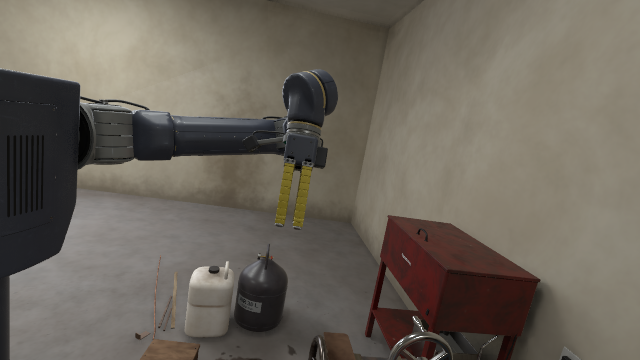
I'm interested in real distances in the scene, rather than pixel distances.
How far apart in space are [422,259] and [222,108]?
137.03 inches

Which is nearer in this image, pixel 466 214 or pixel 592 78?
pixel 592 78

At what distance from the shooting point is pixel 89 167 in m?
4.11

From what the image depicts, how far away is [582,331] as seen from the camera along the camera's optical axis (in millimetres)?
1215

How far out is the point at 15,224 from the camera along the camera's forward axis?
46.7 centimetres

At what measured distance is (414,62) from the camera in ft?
10.58

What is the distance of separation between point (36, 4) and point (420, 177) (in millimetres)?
4816

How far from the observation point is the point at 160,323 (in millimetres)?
1919

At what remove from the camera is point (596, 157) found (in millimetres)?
1259

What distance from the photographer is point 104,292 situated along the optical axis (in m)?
2.14

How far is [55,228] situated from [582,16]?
2042 millimetres

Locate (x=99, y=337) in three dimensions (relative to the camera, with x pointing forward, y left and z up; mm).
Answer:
(1746, 1239, -885)

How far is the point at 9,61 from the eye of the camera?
3.77m

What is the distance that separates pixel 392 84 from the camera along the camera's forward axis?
3.79 metres

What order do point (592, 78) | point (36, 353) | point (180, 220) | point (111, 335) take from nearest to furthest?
point (592, 78)
point (36, 353)
point (111, 335)
point (180, 220)

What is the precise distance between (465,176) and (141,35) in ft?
13.41

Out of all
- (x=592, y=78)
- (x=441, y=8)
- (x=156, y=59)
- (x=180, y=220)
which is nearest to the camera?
(x=592, y=78)

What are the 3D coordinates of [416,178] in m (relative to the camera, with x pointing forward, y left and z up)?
(2.798, -0.869, 0.014)

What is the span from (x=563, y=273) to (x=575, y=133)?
609 millimetres

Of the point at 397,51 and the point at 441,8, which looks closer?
the point at 441,8

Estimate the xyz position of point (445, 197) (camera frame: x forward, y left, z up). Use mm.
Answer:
(2294, -926, -129)

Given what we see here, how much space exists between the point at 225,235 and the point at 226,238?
84mm

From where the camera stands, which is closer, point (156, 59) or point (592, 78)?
point (592, 78)
